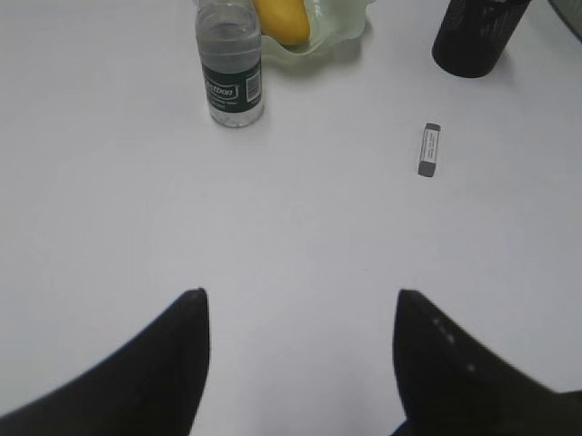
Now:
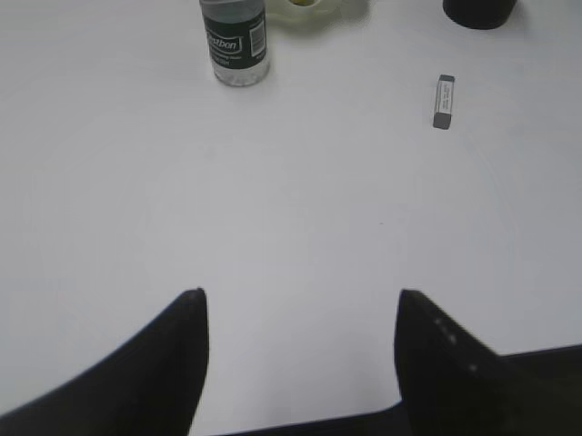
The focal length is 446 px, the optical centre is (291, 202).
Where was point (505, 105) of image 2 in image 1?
[487, 155]
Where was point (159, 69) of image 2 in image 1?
[157, 107]
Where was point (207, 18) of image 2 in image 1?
[206, 67]
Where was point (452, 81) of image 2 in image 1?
[438, 130]
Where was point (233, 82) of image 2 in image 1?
[228, 123]
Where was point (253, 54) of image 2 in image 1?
[248, 100]
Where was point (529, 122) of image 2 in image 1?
[509, 172]
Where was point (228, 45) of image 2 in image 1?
[225, 92]
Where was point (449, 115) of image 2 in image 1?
[434, 164]
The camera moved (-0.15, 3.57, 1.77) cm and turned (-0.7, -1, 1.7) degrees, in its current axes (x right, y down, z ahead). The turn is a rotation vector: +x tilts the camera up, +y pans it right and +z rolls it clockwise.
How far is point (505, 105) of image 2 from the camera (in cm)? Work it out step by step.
Match in image 1: (487, 155)
Lens distortion: small
With the camera's turn undone = (487, 155) rotated by (0.7, 1, -1.7) degrees = (495, 143)
Disparity in y = 143 - 105 = 38 px
Pixels from centre = 143 - 202 = -59 px
Depth = (focal length * move down - pixels from centre * move ahead) / disparity = (446 * 3.57 - (-59) * 1.77) / 38 = (1592.22 - (-104.43)) / 38 = 1696.65 / 38 = 44.6 cm
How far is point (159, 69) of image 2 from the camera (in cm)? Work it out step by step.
Match in image 1: (157, 107)
Lens distortion: small
With the camera's turn undone = (157, 107) rotated by (0.7, 1, -1.7) degrees = (162, 106)
Disparity in y = 106 - 69 = 37 px
Pixels from centre = 106 - 202 = -96 px
Depth = (focal length * move down - pixels from centre * move ahead) / disparity = (446 * 3.57 - (-96) * 1.77) / 37 = (1592.22 - (-169.92)) / 37 = 1762.14 / 37 = 47.6 cm
